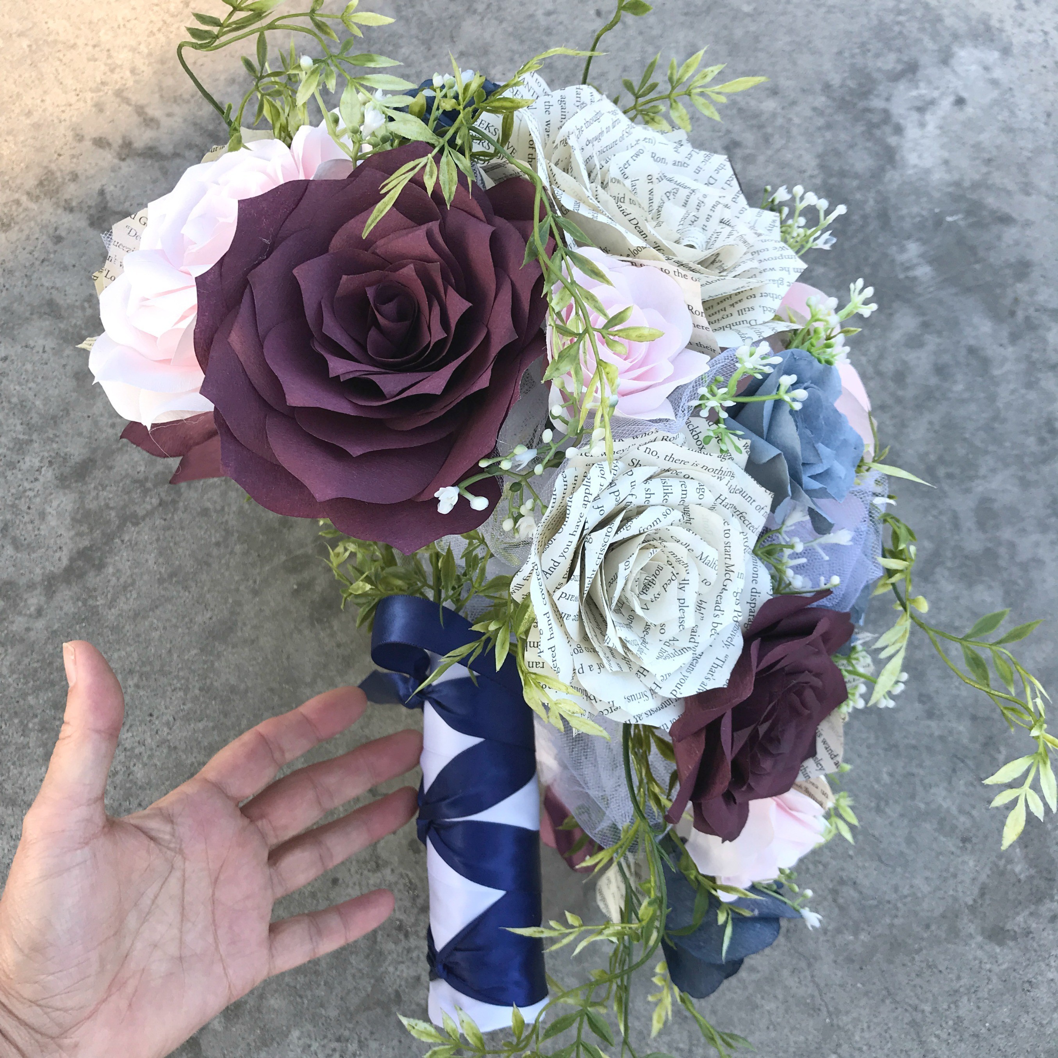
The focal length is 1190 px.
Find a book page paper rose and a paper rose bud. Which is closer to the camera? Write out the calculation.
Book page paper rose: pixel (658, 205), depth ≈ 42.8 cm
Paper rose bud: pixel (369, 347), depth ≈ 37.9 cm
Depths: 37.9 < 42.8
Closer: paper rose bud
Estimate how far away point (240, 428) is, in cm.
37.8
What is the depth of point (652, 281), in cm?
40.7
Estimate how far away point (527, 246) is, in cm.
37.8
